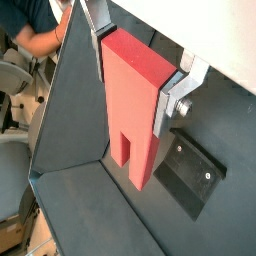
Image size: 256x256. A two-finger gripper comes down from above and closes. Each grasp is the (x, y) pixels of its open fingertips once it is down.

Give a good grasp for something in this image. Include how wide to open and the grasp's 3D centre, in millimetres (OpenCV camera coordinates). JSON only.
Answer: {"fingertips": [[195, 156], [203, 142]], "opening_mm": 29, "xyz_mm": [161, 35, 338]}

